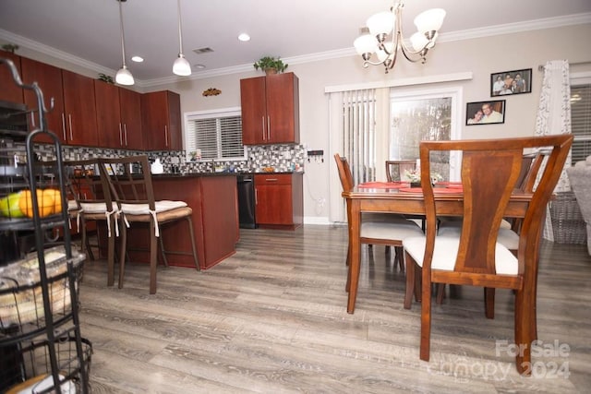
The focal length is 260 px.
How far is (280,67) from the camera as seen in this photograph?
4.17 metres

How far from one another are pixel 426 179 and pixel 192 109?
493 cm

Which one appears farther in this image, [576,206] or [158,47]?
[158,47]

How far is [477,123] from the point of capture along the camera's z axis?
3.67 m

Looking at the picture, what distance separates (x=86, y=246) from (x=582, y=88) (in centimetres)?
618

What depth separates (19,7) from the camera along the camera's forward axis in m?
2.84

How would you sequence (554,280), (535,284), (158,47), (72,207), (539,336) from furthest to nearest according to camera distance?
(158,47), (72,207), (554,280), (539,336), (535,284)

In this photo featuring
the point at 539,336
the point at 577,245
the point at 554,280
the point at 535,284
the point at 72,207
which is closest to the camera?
the point at 535,284

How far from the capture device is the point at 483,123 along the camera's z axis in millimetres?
3645

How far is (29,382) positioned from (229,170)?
4.01 m

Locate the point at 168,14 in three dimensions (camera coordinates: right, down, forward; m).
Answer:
(-1.46, -2.11, 3.05)

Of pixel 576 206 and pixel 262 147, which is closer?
pixel 576 206

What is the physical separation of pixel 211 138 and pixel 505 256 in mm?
4878

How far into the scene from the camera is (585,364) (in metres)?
1.18

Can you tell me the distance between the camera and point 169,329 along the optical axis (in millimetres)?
1520

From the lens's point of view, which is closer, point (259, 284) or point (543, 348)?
point (543, 348)

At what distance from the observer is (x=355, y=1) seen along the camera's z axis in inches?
114

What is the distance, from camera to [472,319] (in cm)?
155

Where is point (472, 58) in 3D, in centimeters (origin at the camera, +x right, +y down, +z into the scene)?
(243, -190, 363)

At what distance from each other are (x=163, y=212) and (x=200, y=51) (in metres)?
3.06

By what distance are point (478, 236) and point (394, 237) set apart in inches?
24.1

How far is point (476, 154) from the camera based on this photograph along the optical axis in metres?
1.02

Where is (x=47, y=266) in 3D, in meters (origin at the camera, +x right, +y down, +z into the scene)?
(-0.72, 0.20, 0.77)
